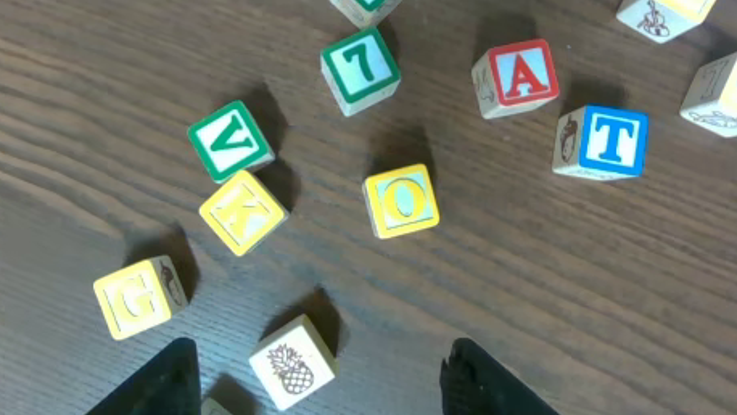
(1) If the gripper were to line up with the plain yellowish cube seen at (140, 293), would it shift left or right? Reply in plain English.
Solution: Left, no doubt.
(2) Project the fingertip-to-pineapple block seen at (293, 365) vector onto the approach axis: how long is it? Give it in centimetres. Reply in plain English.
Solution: That'd be 10.8 cm.
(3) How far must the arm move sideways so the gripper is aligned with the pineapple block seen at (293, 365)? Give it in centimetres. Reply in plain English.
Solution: That's 1.0 cm to the left.
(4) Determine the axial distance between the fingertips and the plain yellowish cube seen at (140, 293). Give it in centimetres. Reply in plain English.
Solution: 12.6 cm.
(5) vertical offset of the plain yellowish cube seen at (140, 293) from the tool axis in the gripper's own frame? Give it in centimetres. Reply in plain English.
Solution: It's 8.2 cm down.
